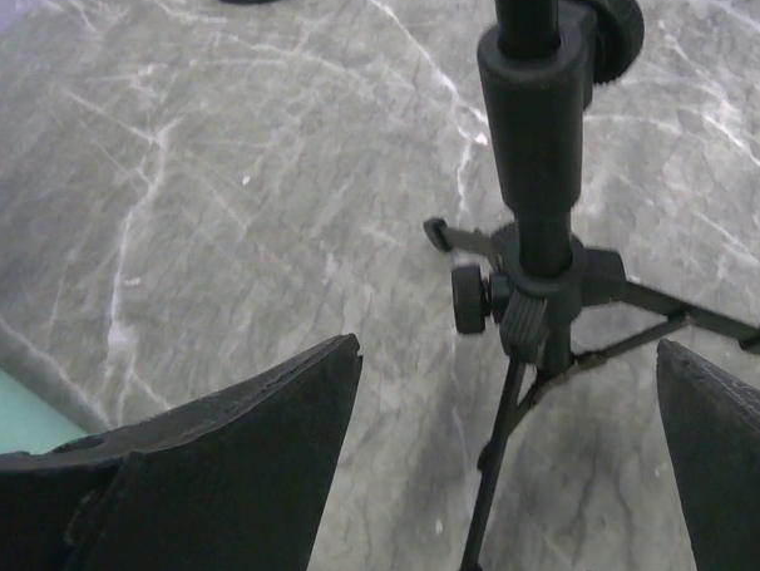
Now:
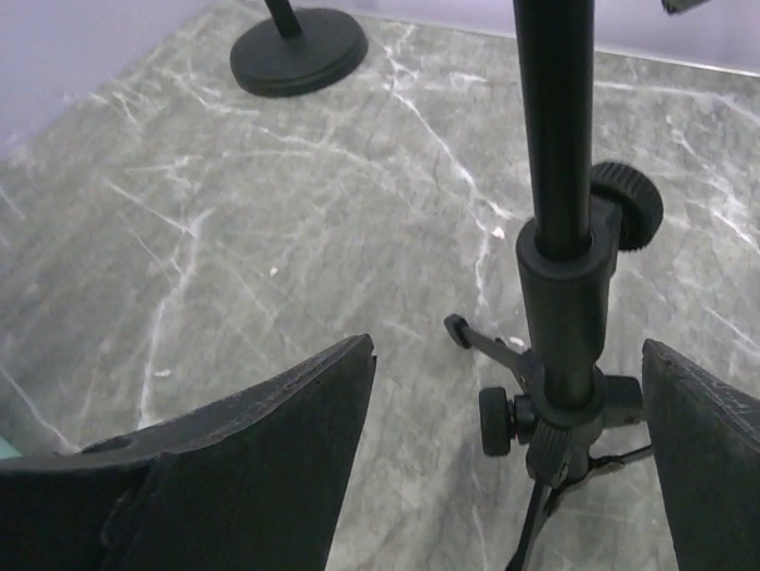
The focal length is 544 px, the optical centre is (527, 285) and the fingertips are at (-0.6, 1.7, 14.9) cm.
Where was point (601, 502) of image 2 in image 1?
[584, 401]
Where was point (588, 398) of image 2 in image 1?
[566, 265]
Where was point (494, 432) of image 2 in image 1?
[468, 306]
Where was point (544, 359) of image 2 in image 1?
[517, 216]
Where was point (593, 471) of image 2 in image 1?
[575, 366]
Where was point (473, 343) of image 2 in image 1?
[453, 243]
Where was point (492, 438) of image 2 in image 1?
[465, 311]
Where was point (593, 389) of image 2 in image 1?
[571, 257]
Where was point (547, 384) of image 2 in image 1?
[521, 249]
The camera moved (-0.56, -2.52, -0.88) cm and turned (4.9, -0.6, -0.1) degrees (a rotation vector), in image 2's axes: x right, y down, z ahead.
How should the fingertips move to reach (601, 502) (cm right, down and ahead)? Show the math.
Match in image 1: (584, 401)
Lens distortion: small
With the camera's turn undone = (584, 401) rotated by (-4.9, 0.6, 0.1) degrees = (591, 451)
Parallax in y = 451 - 502 = -51 px
Pixels from centre = 451 - 285 = 166 px
Depth = (focal length * move down - pixels from centre * move ahead) / parallax = (544 * (-2.52) - 166 * (-0.88)) / (-51) = (-1370.88 - (-146.08)) / (-51) = -1224.8 / (-51) = 24.0 cm
Right of the camera = (x - centre x) * depth / focal length = (601 - 527) * 24.0 / 544 = 3.3 cm
Down from the camera = (y - centre y) * depth / focal length = (502 - 285) * 24.0 / 544 = 9.6 cm
Offset = (right, down, depth) - fingertips = (3.3, 9.6, 24.0) - (-0.6, 1.7, 14.9) = (3.9, 7.9, 9.1) cm
Between the fingers? no
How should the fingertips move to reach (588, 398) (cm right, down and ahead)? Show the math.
Match in image 1: (566, 265)
Lens distortion: small
With the camera's turn undone = (566, 265) rotated by (-4.9, 0.6, 0.1) degrees = (572, 312)
Parallax in y = 312 - 398 = -86 px
Pixels from centre = 312 - 285 = 27 px
Depth = (focal length * move down - pixels from centre * move ahead) / parallax = (544 * (-2.52) - 27 * (-0.88)) / (-86) = (-1370.88 - (-23.76)) / (-86) = -1347.12 / (-86) = 15.7 cm
Right of the camera = (x - centre x) * depth / focal length = (588 - 527) * 15.7 / 544 = 1.8 cm
Down from the camera = (y - centre y) * depth / focal length = (398 - 285) * 15.7 / 544 = 3.3 cm
Offset = (right, down, depth) - fingertips = (1.8, 3.3, 15.7) - (-0.6, 1.7, 14.9) = (2.4, 1.6, 0.8) cm
Between the fingers? maybe
